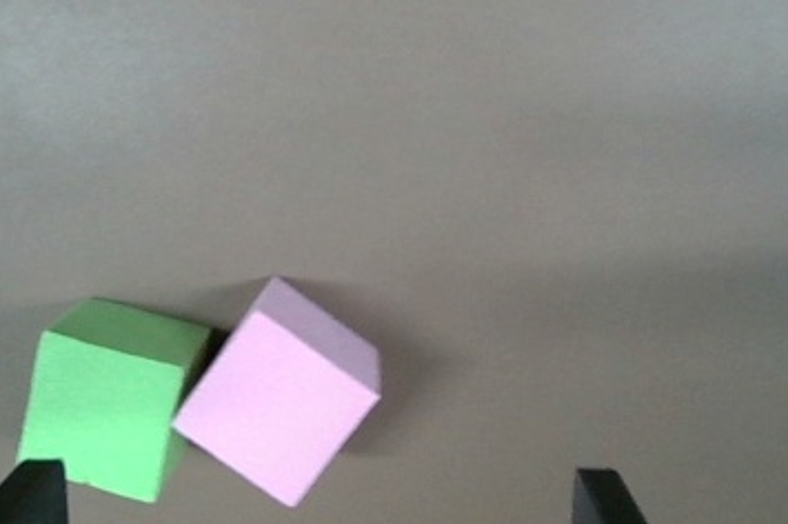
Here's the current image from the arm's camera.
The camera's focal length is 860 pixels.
To get to the pink block at (280,389) in this view, which way must the green block at (114,396) slide, left or right?
right
Is the pink block at (280,389) less wide than 1 inch?
no
